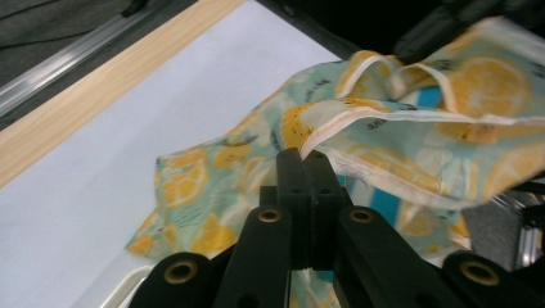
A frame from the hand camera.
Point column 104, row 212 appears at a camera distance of 12.8 in.
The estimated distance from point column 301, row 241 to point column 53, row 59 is 52.3 in.
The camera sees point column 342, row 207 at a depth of 3.1 in.
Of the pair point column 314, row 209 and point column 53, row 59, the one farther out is point column 53, row 59.
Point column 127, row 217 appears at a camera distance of 12.9 in.
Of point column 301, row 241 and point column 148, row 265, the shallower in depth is point column 301, row 241.
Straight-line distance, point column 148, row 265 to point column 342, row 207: 11.9 in.
